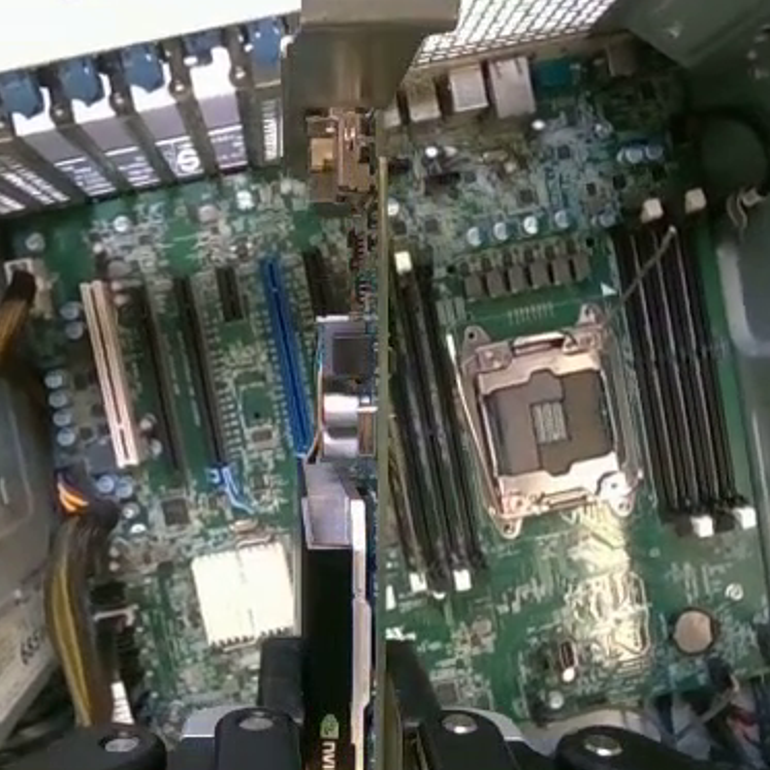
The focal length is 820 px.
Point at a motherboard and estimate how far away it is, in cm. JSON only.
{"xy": [572, 554], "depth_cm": 38.8}
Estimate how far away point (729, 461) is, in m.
0.382
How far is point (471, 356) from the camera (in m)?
0.380
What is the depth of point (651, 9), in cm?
30.5
